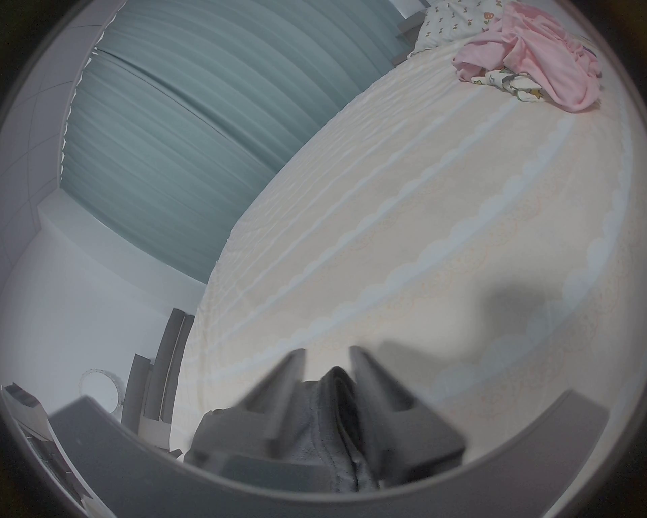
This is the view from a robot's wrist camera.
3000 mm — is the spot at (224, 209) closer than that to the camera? yes
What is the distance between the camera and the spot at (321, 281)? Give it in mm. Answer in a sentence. The spot at (321, 281) is at a depth of 185 mm.
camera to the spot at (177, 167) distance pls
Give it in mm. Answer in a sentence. The estimated depth of the spot at (177, 167) from the camera is 1085 mm.
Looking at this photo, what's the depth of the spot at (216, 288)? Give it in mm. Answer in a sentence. Measured from the camera, the spot at (216, 288) is 608 mm away.
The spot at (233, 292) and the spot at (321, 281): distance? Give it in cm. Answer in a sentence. The estimated distance from the spot at (321, 281) to the spot at (233, 292) is 31.3 cm.
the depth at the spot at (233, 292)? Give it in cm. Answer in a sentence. The spot at (233, 292) lies at roughly 40.0 cm from the camera.
